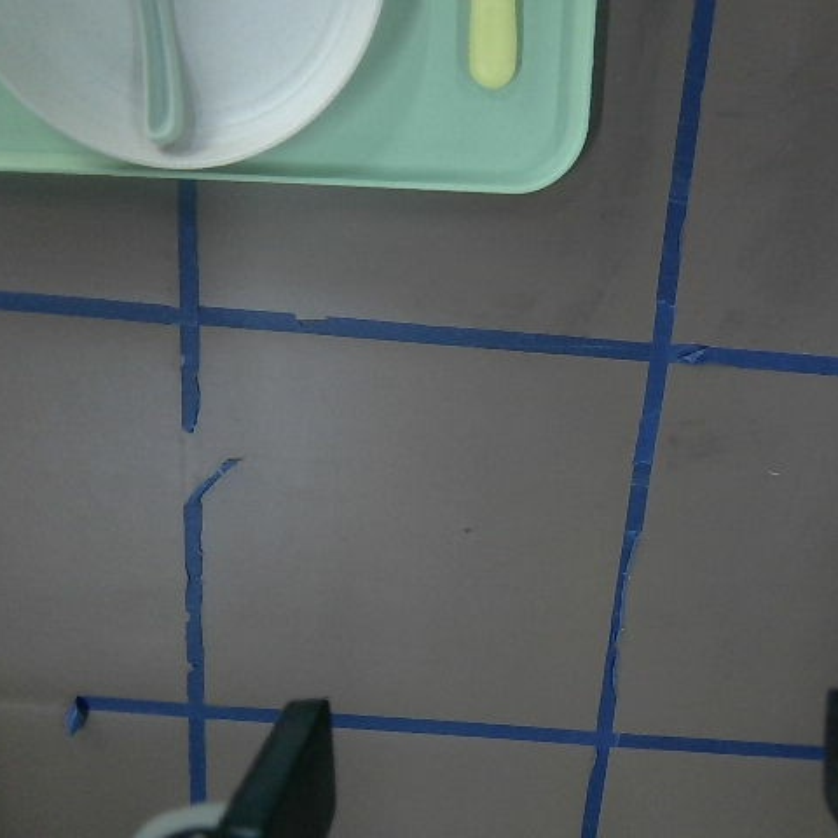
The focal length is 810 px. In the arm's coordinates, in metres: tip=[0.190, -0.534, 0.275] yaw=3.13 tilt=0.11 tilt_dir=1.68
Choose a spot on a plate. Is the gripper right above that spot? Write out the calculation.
Plate: at (267, 61)
Spot straight below the gripper: (531, 417)
Error right in the image ~ -0.121 m
Error up in the image ~ 0.179 m
Image right, in the arm's axes = (cos(yaw), sin(yaw)) = (cos(3.13), sin(3.13)) = (-1.000, 0.012)
Image up, in the arm's axes = (-sin(yaw), cos(yaw)) = (-0.012, -1.000)
Move = error right * image right + error up * image up = -0.121 * (-1.000, 0.012) + 0.179 * (-0.012, -1.000) = (0.119, -0.180) m
Goal = tip + move = (0.190, -0.534) + (0.119, -0.180) = (0.309, -0.714) m
Distance to move = sqrt(0.119**2 + (-0.180)**2) = 0.216 m
Lined up (within 0.02 m)? 0.216 >= 0.02, so no
